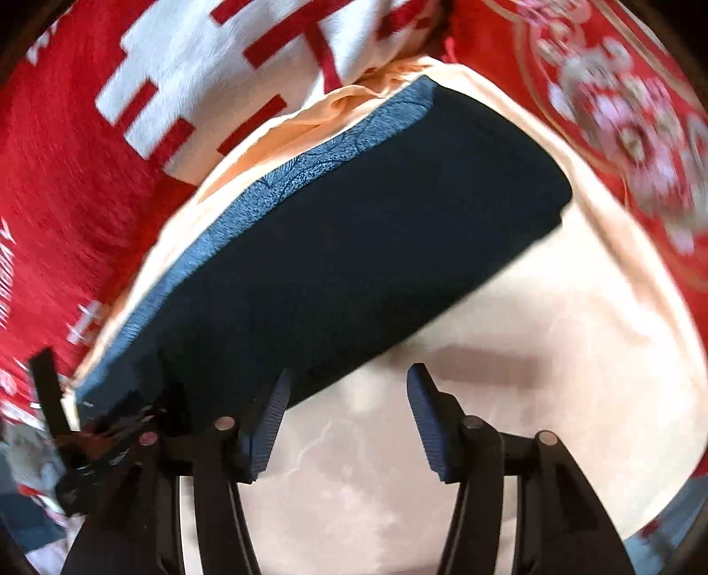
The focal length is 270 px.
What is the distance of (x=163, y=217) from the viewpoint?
21.3 centimetres

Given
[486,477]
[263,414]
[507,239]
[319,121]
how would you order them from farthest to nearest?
[319,121] → [507,239] → [263,414] → [486,477]

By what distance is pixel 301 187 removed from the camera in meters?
0.166

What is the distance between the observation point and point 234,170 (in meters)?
0.181

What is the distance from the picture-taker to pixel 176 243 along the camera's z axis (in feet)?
0.723

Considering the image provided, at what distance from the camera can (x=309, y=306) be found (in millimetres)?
155

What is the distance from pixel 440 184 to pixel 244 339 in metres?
0.154

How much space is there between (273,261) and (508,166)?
0.157m

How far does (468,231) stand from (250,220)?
0.463 ft

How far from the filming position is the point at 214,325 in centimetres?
17.8

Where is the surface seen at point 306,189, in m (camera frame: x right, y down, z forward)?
(-0.027, -0.072, 0.164)

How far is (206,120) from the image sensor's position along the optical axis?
0.517 ft

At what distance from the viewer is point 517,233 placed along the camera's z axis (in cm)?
12.2

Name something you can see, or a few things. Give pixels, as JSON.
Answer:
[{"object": "sheet", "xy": [509, 420]}]

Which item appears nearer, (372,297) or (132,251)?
(372,297)

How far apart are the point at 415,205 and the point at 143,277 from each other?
0.290 metres

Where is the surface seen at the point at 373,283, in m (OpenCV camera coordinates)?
(0.013, -0.010, 0.144)

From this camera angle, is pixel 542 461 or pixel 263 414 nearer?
pixel 542 461
